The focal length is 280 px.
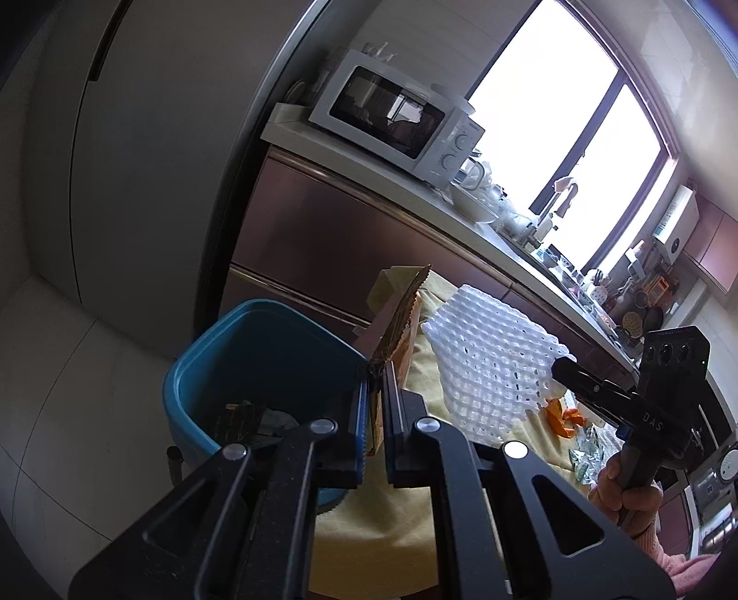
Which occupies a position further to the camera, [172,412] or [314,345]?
[314,345]

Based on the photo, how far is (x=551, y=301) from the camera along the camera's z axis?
78.5cm

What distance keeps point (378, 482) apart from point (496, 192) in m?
1.235

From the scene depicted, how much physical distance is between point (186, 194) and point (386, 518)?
2.007 ft

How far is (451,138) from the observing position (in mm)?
673

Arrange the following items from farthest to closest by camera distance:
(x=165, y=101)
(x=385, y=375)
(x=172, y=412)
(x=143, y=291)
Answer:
(x=143, y=291), (x=165, y=101), (x=172, y=412), (x=385, y=375)

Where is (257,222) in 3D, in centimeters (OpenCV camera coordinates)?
(-26.7, -17.6, 61.1)

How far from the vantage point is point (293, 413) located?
1.261ft

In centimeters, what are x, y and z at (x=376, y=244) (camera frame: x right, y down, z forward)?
(1.1, -12.5, 65.5)

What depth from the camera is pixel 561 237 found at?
1.413m

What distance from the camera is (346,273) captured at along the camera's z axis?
70.1 cm

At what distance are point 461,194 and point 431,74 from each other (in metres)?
0.566

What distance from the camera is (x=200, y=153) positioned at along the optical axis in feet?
1.366

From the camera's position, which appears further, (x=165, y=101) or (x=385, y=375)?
(x=165, y=101)

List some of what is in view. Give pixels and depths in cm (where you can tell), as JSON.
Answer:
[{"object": "blue trash bin", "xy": [258, 342], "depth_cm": 33.3}, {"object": "crumpled clear wrapper", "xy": [591, 455]}, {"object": "brown foil snack wrapper", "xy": [400, 319]}]

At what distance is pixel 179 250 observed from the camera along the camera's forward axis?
53.4 cm

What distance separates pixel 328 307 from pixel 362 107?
1.814 ft

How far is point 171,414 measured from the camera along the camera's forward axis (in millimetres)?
167
